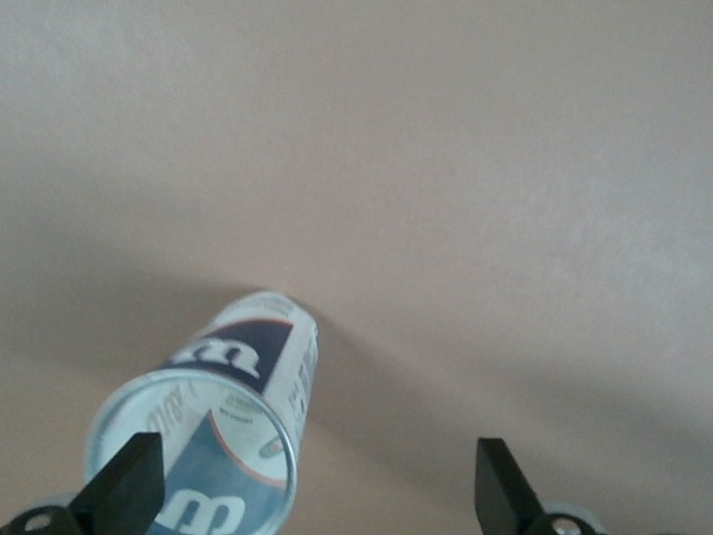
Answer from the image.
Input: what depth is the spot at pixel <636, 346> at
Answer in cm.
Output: 40.2 cm
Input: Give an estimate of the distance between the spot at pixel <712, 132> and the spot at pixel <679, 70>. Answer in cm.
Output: 5.1 cm
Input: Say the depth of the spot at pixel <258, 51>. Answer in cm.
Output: 37.2 cm
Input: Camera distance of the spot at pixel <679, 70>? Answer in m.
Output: 0.381 m
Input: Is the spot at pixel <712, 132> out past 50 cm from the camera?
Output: No
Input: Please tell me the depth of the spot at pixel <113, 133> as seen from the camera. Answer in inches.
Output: 14.8 in
